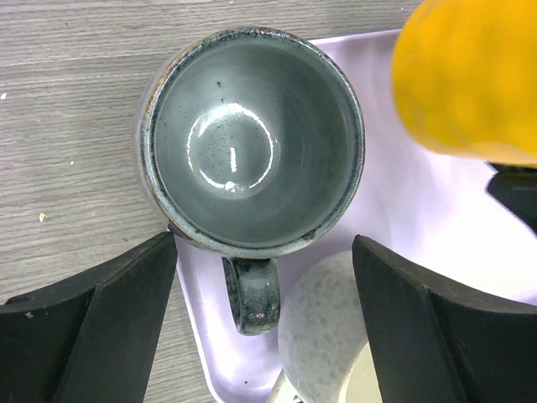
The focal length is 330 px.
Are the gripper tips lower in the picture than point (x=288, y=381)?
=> No.
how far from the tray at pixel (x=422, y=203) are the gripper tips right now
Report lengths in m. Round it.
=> 0.14 m.
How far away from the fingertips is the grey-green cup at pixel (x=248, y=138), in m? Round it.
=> 0.05 m.
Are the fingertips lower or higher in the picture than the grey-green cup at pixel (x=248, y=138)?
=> Lower.
